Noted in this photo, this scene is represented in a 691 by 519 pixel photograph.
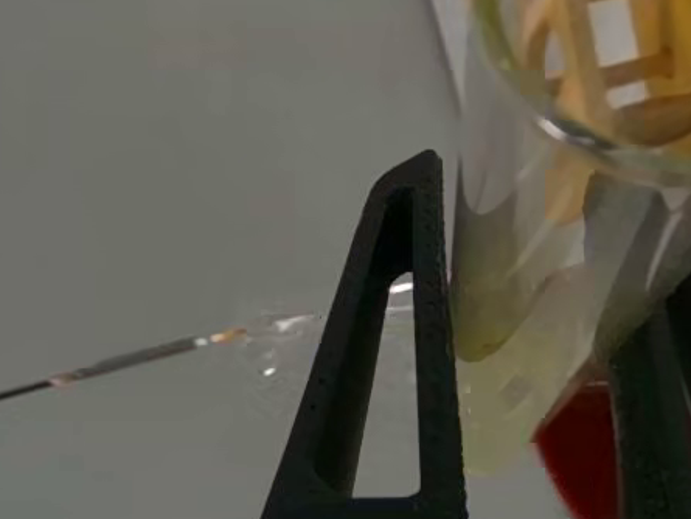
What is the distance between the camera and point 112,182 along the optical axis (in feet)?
1.398

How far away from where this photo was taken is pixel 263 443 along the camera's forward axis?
43.3 cm

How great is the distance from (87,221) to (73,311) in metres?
0.037

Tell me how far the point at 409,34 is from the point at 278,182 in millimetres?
100

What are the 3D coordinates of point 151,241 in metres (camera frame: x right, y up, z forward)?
(-0.080, 0.008, 0.428)

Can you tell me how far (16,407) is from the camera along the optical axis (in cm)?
40.5

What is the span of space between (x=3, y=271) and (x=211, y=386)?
9.5 centimetres

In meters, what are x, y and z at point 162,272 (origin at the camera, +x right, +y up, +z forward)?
(-0.075, -0.005, 0.428)

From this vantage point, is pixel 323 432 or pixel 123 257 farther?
pixel 123 257

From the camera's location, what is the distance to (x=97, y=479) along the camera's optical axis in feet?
1.349

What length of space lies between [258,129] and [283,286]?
7.1cm

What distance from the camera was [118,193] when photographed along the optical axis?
0.427 meters

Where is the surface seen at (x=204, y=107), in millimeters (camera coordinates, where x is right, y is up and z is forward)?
(-60, 66, 443)

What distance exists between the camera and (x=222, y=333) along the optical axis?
0.433 meters

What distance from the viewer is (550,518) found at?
470mm

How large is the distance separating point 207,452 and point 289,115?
0.151 m

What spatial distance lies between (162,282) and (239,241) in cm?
3.7

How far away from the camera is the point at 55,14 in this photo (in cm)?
42.7

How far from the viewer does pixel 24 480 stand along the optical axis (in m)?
0.402
